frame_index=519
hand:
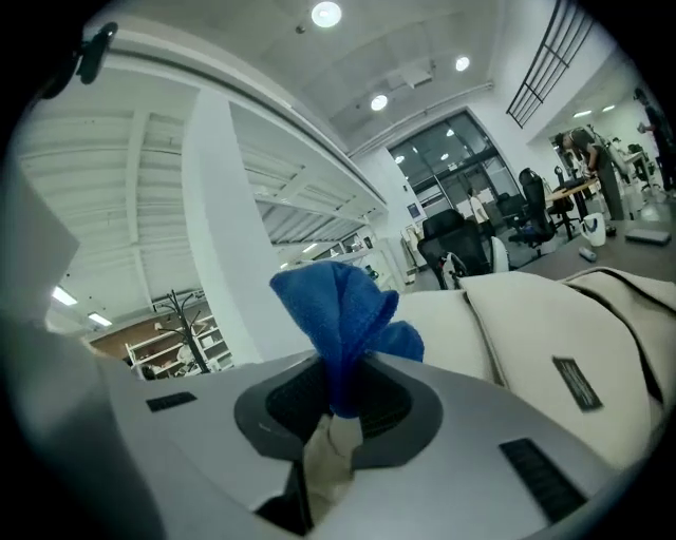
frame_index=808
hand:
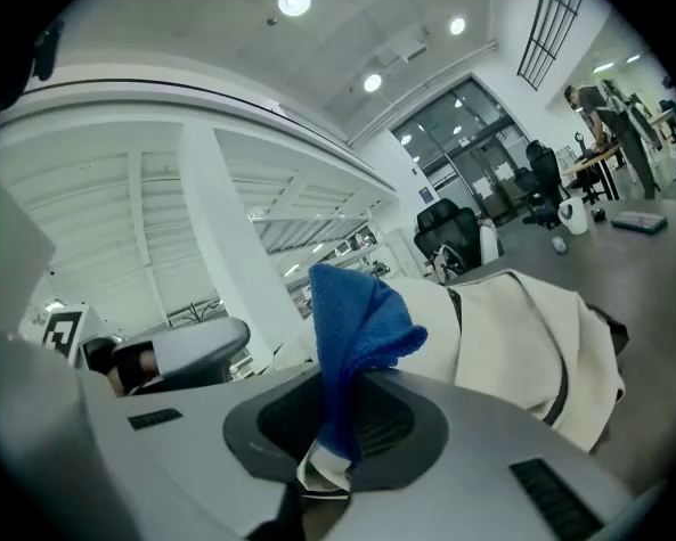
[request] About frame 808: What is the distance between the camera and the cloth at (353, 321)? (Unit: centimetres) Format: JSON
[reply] {"answer_cm": 9.1}
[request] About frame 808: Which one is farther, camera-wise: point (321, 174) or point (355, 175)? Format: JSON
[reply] {"answer": "point (355, 175)"}
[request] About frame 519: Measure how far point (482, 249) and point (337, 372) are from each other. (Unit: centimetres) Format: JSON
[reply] {"answer_cm": 145.7}
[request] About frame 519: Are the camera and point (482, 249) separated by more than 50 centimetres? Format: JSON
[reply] {"answer": true}
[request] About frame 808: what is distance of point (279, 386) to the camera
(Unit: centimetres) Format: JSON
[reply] {"answer_cm": 6.6}
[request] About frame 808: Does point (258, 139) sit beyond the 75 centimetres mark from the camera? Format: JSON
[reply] {"answer": true}
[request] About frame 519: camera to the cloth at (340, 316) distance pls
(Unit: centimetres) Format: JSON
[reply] {"answer_cm": 9.3}
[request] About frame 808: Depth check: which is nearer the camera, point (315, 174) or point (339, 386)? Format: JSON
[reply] {"answer": "point (339, 386)"}
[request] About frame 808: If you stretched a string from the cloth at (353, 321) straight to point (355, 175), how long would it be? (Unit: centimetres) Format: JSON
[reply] {"answer_cm": 308.1}
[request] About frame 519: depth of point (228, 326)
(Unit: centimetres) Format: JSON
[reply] {"answer_cm": 44.0}
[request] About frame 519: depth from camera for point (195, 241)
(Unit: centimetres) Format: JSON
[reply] {"answer_cm": 46.0}
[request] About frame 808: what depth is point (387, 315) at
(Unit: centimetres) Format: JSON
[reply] {"answer_cm": 9.5}
